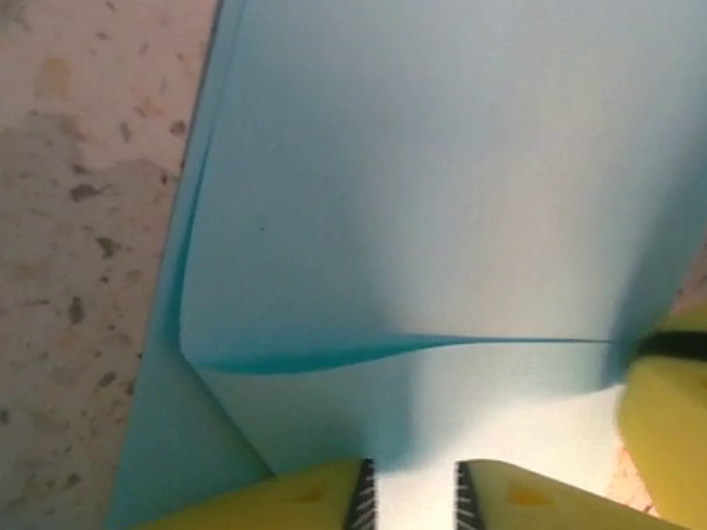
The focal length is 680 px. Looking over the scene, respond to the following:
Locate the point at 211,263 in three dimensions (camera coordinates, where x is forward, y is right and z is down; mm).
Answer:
(70, -14, 0)

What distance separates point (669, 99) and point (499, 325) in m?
0.045

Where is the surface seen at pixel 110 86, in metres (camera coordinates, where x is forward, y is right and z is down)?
(0.058, -0.020, -0.015)

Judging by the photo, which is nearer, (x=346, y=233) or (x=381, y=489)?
(x=346, y=233)

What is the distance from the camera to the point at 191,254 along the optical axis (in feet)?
0.223

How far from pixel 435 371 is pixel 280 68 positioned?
49 mm

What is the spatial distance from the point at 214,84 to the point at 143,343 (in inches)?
1.04

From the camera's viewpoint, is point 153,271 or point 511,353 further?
point 511,353

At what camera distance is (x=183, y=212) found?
2.59 inches

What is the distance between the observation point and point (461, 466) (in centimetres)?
8.8

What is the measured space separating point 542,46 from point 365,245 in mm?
34

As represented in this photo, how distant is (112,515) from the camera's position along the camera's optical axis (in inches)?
2.95

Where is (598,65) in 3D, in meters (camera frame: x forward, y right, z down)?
(0.090, 0.034, -0.028)

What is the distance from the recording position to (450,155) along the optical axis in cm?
8.2

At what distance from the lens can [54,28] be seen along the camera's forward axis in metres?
0.054

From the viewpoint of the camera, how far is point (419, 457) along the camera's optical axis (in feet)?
0.334

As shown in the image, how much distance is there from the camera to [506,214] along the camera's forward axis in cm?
9.2

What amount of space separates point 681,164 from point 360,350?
0.217 feet

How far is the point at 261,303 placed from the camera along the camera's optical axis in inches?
2.96

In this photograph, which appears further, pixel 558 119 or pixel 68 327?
pixel 558 119
